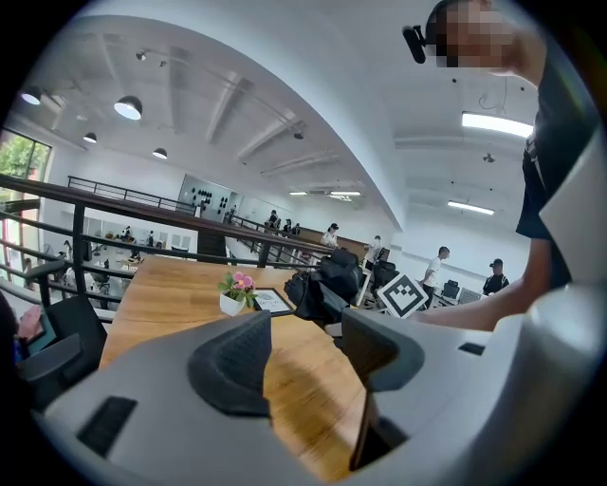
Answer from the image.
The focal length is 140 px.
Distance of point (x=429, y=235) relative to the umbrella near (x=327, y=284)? roughly 520 cm
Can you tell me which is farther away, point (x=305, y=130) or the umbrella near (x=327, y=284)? point (x=305, y=130)
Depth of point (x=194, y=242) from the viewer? roughly 336 cm
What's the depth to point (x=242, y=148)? roughly 465 cm
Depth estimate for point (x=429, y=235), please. roughly 368 cm
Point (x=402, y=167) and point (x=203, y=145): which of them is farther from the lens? point (x=203, y=145)
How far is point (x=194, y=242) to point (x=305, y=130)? roughly 411 cm
